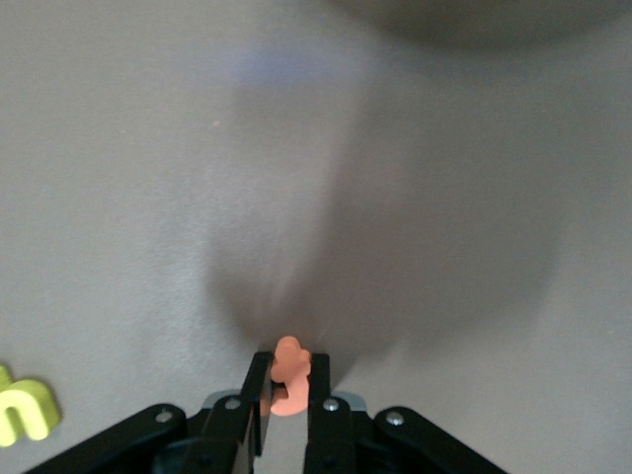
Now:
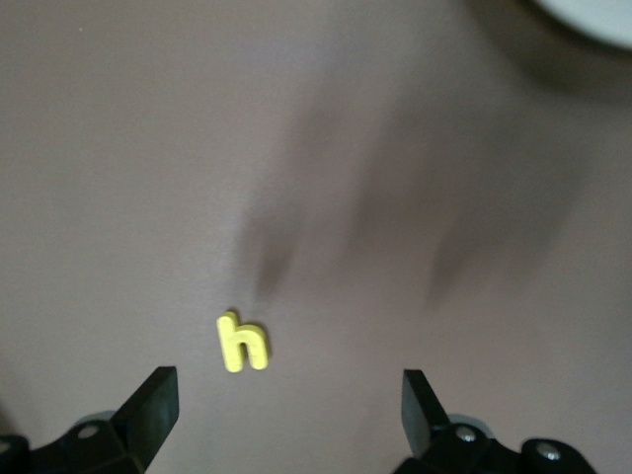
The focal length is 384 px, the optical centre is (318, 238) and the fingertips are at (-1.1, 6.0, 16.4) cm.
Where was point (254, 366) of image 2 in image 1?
[32, 437]
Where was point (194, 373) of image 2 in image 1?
out of view
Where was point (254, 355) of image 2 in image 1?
[29, 422]
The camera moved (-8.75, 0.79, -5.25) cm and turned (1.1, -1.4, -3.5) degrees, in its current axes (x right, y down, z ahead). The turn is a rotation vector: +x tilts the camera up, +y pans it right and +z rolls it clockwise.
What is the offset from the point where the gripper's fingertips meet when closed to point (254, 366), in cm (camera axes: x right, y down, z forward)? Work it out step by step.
Same point in image 1: (32, 437)
Lens distortion: small
Corrected for the turn = (32, 437) rotated by (-1.1, 1.4, 3.5) degrees = (32, 425)
Shift in x = 32 - 254 = -222 px
Pixels from centre = 32 - 318 = -286 px
Depth = (focal length · move right - pixels from centre · move ahead) / shift = (384 · (-8.75) - (-286) · (-5.25)) / (-222) = (-3360 - 1501.5) / (-222) = -4861.5 / (-222) = 21.9 cm
Right of the camera = (x - centre x) · depth / focal length = (254 - 318) · 21.9 / 384 = -3.6 cm
Down from the camera = (y - centre y) · depth / focal length = (366 - 238) · 21.9 / 384 = 7.3 cm
Offset = (right, down, depth) - fingertips = (-3.6, 7.3, 21.9) - (-1.1, 6.0, 16.4) = (-2.5, 1.3, 5.5) cm
Between the fingers? no
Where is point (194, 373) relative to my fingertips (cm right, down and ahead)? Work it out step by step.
Same point in image 1: out of view, so can't triangulate
Estimated depth ≈ 22.6 cm
Right of the camera = (x - centre x) · depth / focal length = (194 - 318) · 22.6 / 384 = -7.3 cm
Down from the camera = (y - centre y) · depth / focal length = (373 - 238) · 22.6 / 384 = 7.9 cm
Offset = (right, down, depth) - fingertips = (-7.3, 7.9, 22.6) - (-1.1, 6.0, 16.4) = (-6.2, 1.9, 6.2) cm
Between the fingers? no
